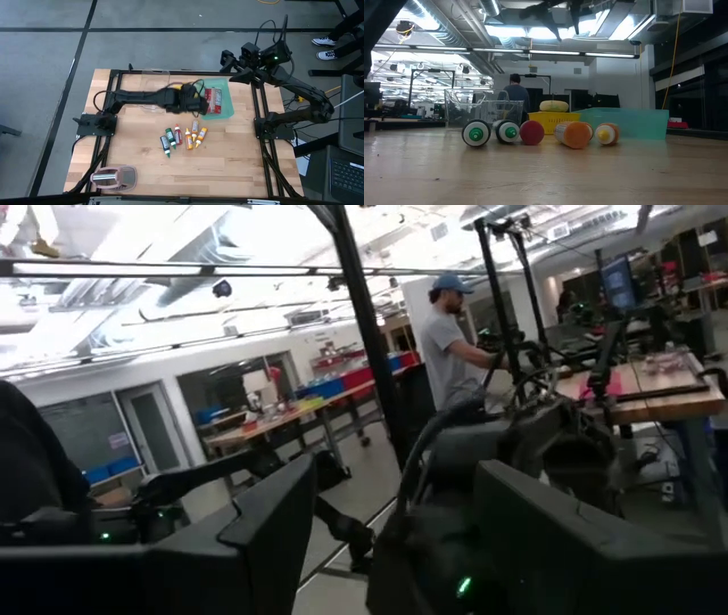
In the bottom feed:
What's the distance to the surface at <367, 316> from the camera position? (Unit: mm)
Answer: Around 763 millimetres
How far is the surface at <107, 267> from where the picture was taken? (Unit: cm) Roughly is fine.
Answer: Around 239 centimetres
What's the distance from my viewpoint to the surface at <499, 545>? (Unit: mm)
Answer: Around 89 millimetres
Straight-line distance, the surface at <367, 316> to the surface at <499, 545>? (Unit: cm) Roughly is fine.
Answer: Around 71 centimetres
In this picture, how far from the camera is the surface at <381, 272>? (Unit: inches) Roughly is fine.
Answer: Around 201 inches
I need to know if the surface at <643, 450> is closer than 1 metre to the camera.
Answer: No
